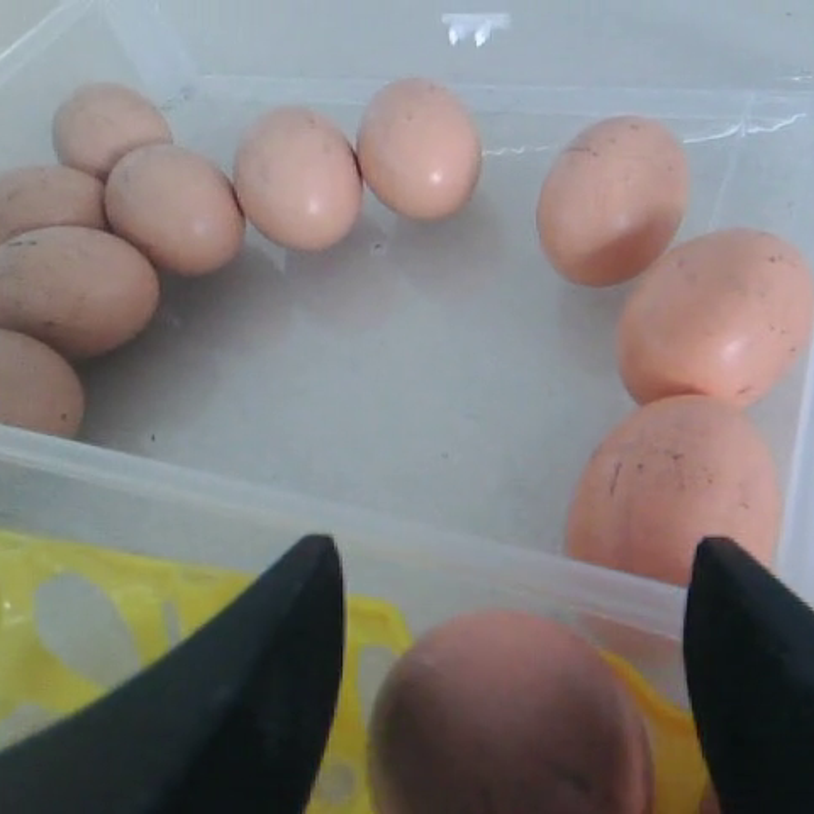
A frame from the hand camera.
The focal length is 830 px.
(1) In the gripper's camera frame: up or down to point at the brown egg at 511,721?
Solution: down
